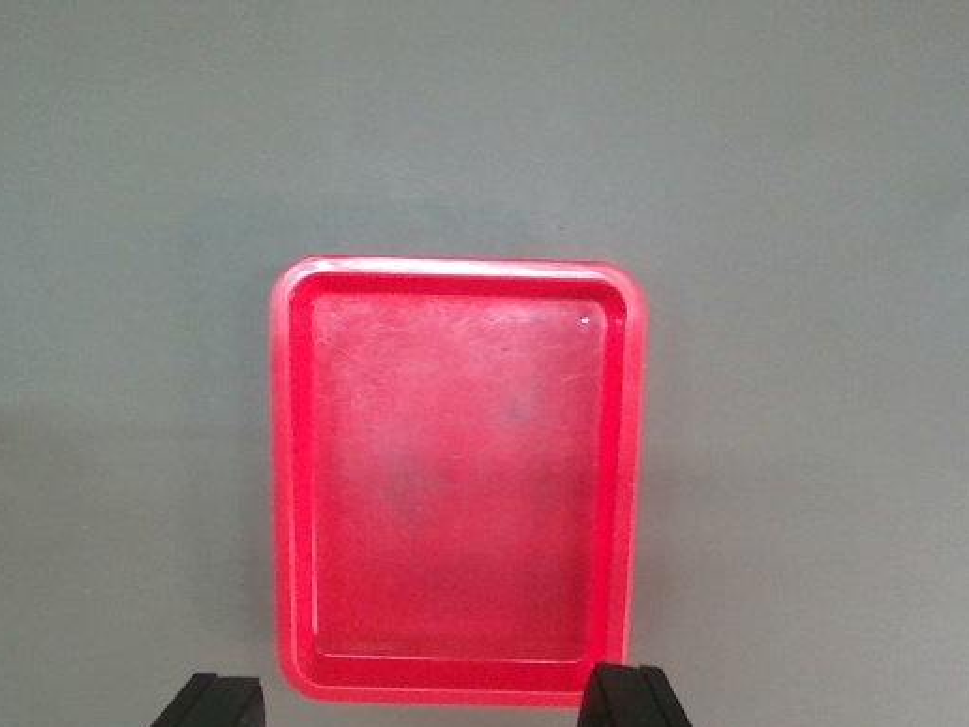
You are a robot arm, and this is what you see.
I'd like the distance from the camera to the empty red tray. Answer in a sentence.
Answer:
From the lens, the empty red tray is about 51.4 cm away.
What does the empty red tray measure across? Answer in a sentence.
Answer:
The real width of the empty red tray is roughly 26.5 cm.
